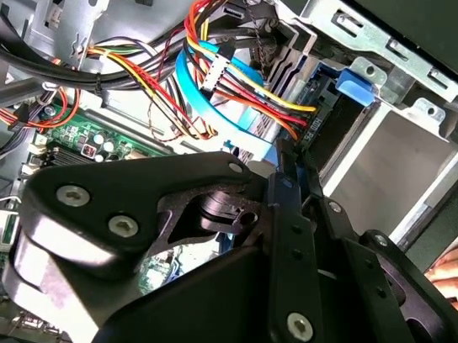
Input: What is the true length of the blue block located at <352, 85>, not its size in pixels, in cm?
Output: Roughly 1.7 centimeters.
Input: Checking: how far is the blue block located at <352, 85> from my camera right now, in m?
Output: 0.141 meters from the camera.
